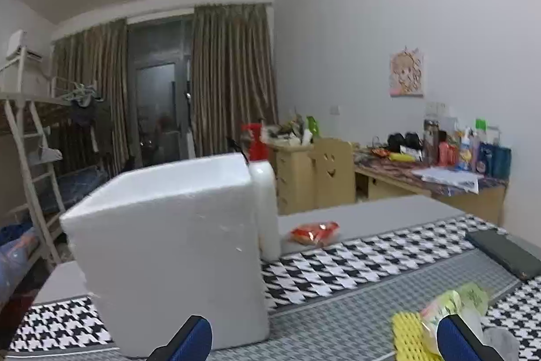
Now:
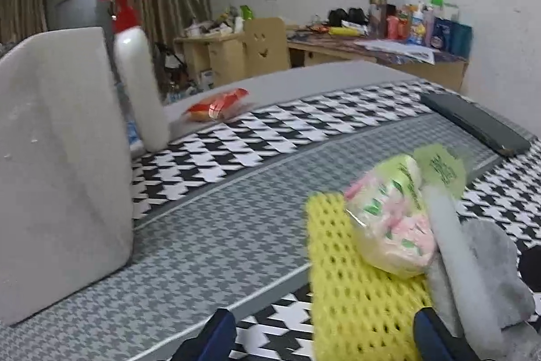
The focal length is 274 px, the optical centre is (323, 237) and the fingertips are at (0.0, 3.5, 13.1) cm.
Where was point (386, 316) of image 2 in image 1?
out of view
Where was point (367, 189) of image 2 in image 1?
[432, 311]
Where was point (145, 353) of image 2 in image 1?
out of view
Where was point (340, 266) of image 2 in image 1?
[413, 352]
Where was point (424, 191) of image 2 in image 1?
[462, 311]
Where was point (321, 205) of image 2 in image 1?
[402, 319]
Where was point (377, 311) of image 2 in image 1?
out of view
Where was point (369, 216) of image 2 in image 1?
[432, 325]
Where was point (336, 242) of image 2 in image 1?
[411, 340]
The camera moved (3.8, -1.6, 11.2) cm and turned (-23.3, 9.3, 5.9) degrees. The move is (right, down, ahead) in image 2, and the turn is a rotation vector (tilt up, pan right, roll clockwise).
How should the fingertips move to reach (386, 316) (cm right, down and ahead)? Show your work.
In image 1: out of view, so can't triangulate
Depth by eye ≈ 12.1 cm
Right of the camera ≈ 2.9 cm
Down from the camera ≈ 3.6 cm
Offset = (right, down, depth) − fingertips = (2.9, 3.6, 12.1) − (0.0, 3.5, 13.1) = (2.9, 0.1, -1.0) cm
If I closed now, would that point be between the fingertips? maybe
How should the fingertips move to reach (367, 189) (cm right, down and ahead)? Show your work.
In image 1: (432, 311)
Lens distortion: too large to triangulate
Depth by eye ≈ 12.8 cm
Right of the camera = (x − centre x) × depth ÷ focal length = (367 − 323) × 12.8 ÷ 274 = 2.1 cm
Down from the camera = (y − centre y) × depth ÷ focal length = (189 − 237) × 12.8 ÷ 274 = -2.2 cm
Offset = (right, down, depth) − fingertips = (2.1, -2.2, 12.8) − (0.0, 3.5, 13.1) = (2.1, -5.7, -0.3) cm
If I closed now, would that point be between the fingertips? no
